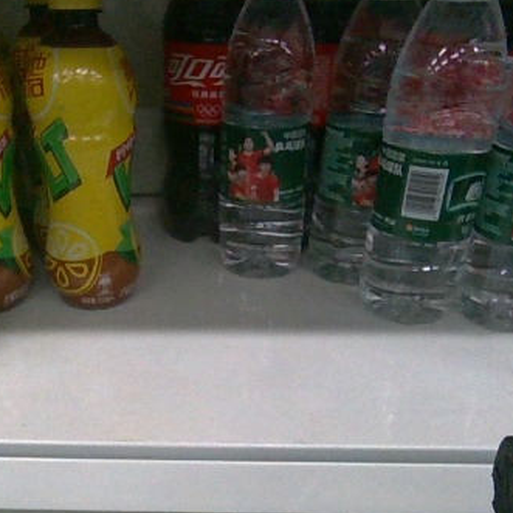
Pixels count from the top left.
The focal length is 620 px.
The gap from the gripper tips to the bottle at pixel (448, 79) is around 33.1 cm.
